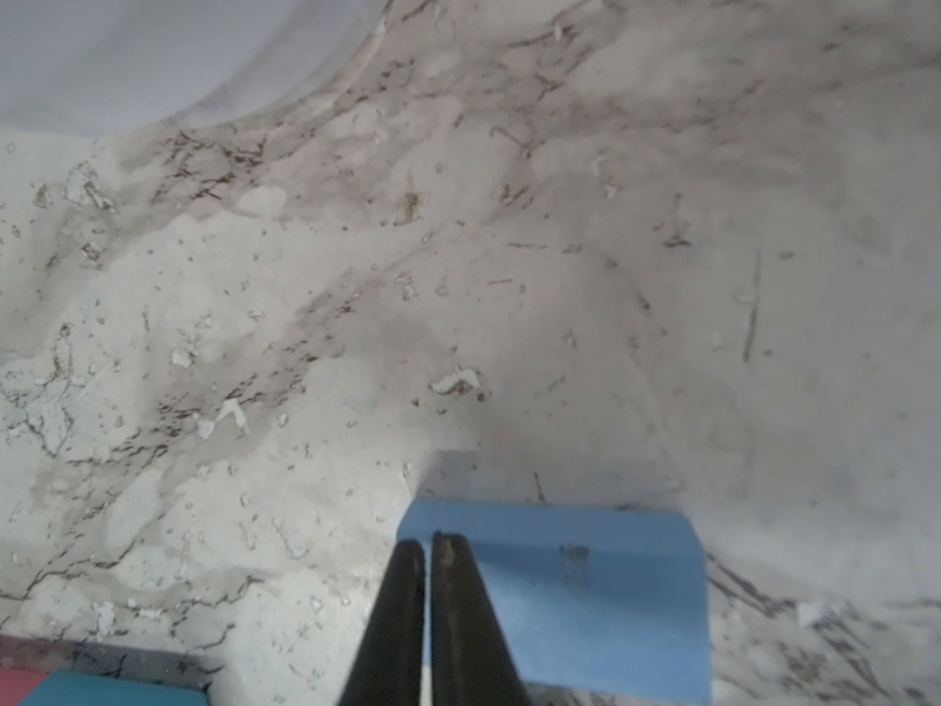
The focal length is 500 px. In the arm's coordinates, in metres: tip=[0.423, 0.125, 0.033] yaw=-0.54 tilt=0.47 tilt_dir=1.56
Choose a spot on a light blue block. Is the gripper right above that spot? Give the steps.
Light blue block: at (587, 599)
Spot straight below the gripper: (441, 519)
Gap right in the picture ≈ 0.031 m
Gap up in the picture ≈ -0.005 m
Picture right, in the arm's axes = (cos(yaw), sin(yaw)) = (cos(-0.54), sin(-0.54)) = (0.858, -0.514)
Picture up, in the arm's axes = (-sin(yaw), cos(yaw)) = (0.514, 0.858)
Move = gap right · picture right + gap up · picture up = 0.031 · (0.858, -0.514) + (-0.005) · (0.514, 0.858) = (0.024, -0.020) m
Goal = tip + move = (0.423, 0.125) + (0.024, -0.020) = (0.447, 0.105) m
Length of the move = √(0.024² + (-0.020)²) = 0.031 m
Lined up (within 0.02 m)? 0.031 ≥ 0.02, so no
